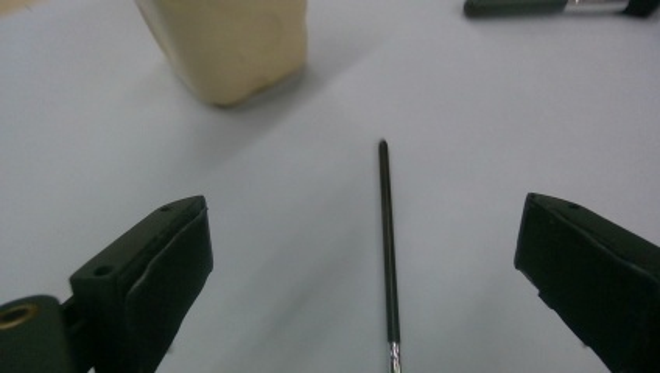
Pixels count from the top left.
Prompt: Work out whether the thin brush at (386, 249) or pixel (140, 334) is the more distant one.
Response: The thin brush at (386, 249).

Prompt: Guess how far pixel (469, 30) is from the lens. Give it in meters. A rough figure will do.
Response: 0.26 m.

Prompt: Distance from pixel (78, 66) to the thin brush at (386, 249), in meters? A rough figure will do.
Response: 0.24 m.

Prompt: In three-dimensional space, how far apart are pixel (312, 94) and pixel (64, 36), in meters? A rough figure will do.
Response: 0.19 m.

